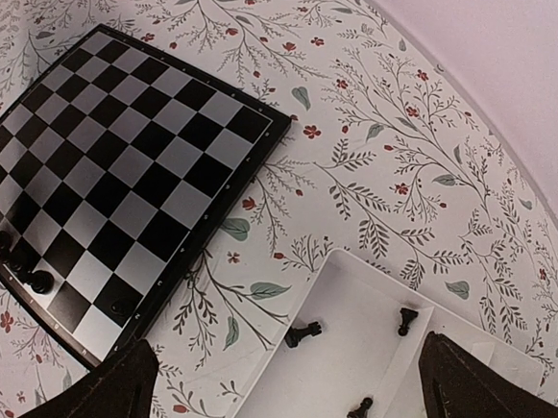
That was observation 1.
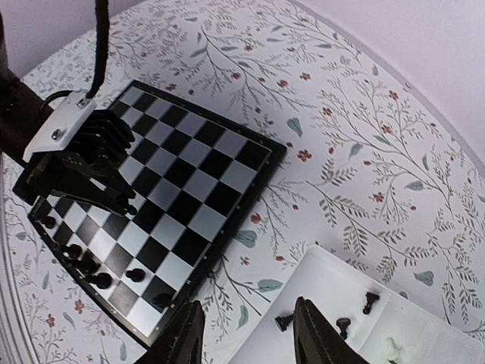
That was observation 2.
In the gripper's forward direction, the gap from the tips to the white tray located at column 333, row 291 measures 11.0 cm.
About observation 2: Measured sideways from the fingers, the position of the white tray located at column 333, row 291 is 9.5 cm to the right.
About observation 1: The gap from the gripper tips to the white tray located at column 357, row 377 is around 18.5 cm.
